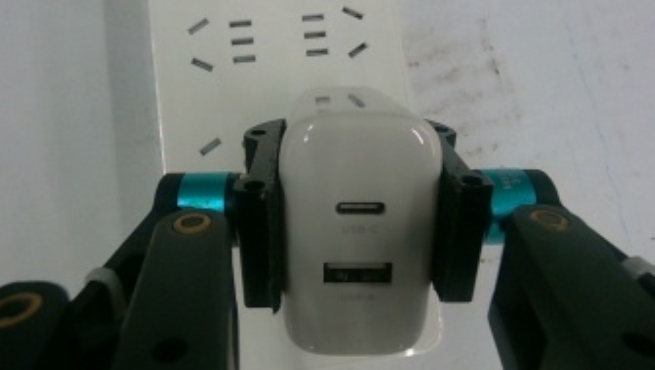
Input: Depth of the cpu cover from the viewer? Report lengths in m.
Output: I can't see the cpu cover here.
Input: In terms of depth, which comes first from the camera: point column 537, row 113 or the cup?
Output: I don't see the cup anywhere in the frame.
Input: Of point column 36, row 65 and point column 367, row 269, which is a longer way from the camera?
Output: point column 36, row 65
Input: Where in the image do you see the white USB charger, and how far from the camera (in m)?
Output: column 357, row 228, 0.089 meters
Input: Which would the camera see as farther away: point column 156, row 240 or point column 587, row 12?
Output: point column 587, row 12
